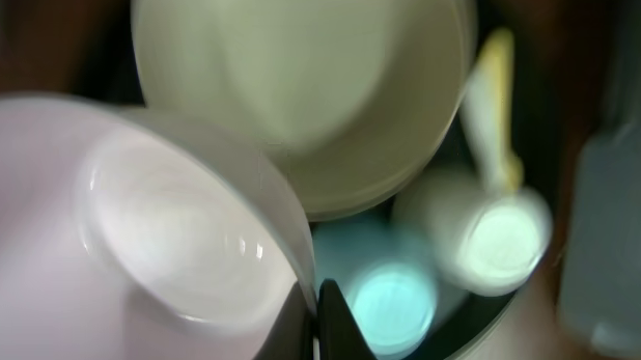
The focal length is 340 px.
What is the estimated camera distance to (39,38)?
220 millimetres

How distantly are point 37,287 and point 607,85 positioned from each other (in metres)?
0.391

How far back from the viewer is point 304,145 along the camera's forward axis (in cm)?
24.7

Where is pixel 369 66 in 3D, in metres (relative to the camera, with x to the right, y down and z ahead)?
(0.036, -0.083, 0.245)

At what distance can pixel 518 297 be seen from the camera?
11.43 inches

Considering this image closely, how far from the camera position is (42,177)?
0.116 meters

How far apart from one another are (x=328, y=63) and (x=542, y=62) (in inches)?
6.80

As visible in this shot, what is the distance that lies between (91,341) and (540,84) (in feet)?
1.070

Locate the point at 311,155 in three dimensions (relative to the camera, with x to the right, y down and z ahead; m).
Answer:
(-0.006, -0.018, 0.243)

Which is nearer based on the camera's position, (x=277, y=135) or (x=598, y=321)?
(x=277, y=135)

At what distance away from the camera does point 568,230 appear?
289mm

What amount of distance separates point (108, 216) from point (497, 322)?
305 millimetres

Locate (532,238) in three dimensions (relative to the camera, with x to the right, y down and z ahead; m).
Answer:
(0.121, 0.033, 0.190)

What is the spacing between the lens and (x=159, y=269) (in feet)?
0.447

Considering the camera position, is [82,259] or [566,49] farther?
[566,49]

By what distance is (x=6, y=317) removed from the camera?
0.379 ft

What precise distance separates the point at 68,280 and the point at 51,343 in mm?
22

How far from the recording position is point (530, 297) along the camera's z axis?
0.292 metres

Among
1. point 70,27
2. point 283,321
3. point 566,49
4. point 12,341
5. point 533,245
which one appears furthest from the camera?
point 566,49

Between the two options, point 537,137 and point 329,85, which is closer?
point 329,85

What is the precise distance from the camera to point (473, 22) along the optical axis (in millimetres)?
254

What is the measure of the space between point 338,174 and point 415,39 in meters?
0.108

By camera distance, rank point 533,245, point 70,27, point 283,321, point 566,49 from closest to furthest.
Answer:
point 283,321
point 533,245
point 70,27
point 566,49
